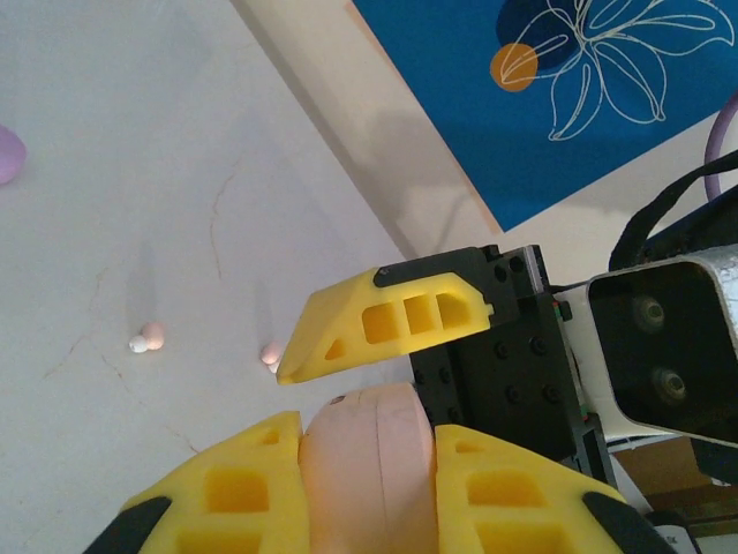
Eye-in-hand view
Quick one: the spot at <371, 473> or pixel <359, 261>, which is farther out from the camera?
pixel <359, 261>
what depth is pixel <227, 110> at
53.7 cm
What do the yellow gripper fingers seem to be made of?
They seem to be made of plastic.
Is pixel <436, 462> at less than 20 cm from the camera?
yes
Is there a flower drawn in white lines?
Yes, a white line drawing of a flower is on the blue surface.
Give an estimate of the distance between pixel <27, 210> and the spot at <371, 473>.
35.0 cm
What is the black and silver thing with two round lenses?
It looks like a camera mounted on a robot arm.
